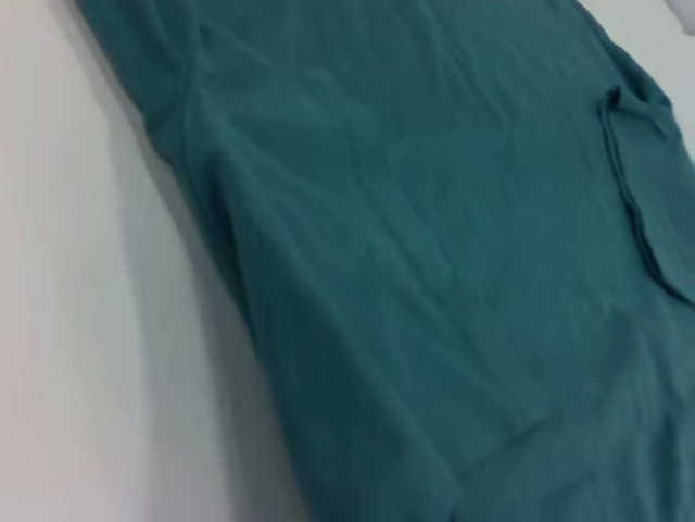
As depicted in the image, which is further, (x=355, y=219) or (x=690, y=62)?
(x=690, y=62)

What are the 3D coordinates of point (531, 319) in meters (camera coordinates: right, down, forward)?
(0.089, 0.025, 0.311)

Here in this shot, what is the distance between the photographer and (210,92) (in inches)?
9.87

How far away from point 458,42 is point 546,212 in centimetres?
13.0

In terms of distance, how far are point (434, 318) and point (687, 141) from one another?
0.432m

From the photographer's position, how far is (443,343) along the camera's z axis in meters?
0.267

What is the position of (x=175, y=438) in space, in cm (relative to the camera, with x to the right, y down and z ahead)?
(-4.8, 5.0, 19.2)

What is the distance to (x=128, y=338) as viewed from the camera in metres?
0.200

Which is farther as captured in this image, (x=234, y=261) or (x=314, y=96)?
(x=314, y=96)

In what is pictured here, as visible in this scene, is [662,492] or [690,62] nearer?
[662,492]

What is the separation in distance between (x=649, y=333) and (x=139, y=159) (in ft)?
0.927

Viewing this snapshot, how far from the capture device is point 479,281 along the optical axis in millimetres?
303

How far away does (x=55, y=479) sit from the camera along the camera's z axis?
17.0 cm

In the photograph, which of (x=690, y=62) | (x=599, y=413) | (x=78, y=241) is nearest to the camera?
(x=78, y=241)

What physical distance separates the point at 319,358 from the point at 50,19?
0.164 meters

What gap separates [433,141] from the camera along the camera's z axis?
1.136 ft

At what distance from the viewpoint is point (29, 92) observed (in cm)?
22.7

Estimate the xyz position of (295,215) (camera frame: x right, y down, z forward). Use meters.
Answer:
(-0.017, -0.019, 0.249)

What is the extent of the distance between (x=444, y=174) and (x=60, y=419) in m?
0.221

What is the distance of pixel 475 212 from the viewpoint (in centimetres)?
33.3

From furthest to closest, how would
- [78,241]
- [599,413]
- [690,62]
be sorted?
1. [690,62]
2. [599,413]
3. [78,241]

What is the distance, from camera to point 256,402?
21.3cm

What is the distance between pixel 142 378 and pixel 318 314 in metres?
0.058
